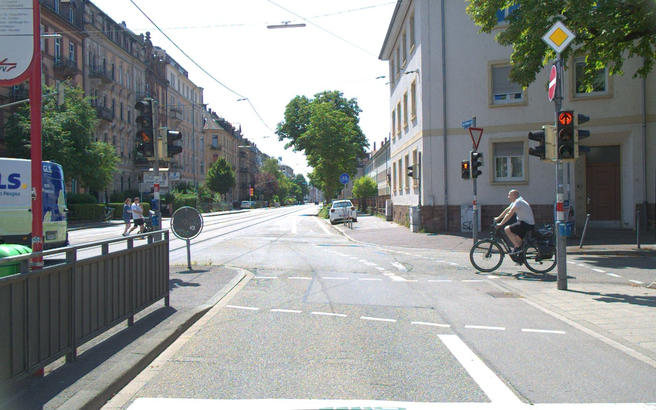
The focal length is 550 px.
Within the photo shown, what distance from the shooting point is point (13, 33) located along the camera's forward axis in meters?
4.37

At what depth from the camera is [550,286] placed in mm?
10172

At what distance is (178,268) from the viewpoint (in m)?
11.9

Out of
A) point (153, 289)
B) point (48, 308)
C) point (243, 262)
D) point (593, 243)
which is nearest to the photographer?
point (48, 308)

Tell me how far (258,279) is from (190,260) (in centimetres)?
363

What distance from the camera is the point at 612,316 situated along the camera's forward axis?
740cm

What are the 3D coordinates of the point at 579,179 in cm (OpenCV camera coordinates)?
(951, -81, 2131)

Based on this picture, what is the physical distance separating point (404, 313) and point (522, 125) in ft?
53.0

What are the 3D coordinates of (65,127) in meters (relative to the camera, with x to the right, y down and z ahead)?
(-17.42, -4.56, 35.88)

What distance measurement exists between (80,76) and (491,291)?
48.7 meters

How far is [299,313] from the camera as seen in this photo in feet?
25.1

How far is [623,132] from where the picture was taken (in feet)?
66.9

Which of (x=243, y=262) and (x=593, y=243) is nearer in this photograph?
(x=243, y=262)

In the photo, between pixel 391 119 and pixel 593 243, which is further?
pixel 391 119

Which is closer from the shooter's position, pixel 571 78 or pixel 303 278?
pixel 303 278

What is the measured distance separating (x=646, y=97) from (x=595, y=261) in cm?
975

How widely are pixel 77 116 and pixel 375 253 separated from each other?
94.8 ft

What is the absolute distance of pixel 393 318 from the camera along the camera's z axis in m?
7.43

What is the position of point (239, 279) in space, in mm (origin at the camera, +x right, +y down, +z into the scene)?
(-1800, 1429, 10605)

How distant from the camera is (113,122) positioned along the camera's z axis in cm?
5330

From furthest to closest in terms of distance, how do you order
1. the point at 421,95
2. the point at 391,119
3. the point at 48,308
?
the point at 391,119, the point at 421,95, the point at 48,308

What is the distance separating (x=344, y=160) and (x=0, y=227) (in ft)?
132

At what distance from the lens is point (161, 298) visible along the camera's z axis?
23.6ft
